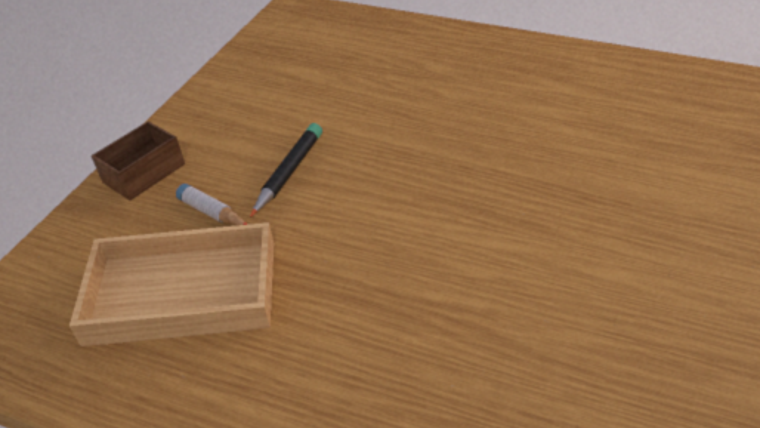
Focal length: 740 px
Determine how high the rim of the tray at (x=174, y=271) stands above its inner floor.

2.1 centimetres

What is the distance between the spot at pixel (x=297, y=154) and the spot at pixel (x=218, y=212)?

10.6 centimetres

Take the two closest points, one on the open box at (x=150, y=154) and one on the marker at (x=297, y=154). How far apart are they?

10.1 centimetres

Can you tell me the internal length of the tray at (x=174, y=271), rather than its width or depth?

14.3 centimetres

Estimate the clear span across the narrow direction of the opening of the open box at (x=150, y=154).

4.1 centimetres

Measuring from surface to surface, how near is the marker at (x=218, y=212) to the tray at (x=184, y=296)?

1.3 centimetres

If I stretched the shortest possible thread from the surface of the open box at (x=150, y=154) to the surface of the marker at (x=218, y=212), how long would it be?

4.0 centimetres

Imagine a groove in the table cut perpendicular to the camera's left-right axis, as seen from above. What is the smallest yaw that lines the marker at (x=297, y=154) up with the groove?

26 deg

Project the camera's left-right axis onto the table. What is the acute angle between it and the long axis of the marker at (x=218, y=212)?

37 deg

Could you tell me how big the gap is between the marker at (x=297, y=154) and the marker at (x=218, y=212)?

0.7 centimetres

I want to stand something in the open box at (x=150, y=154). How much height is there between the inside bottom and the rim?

3.3 centimetres

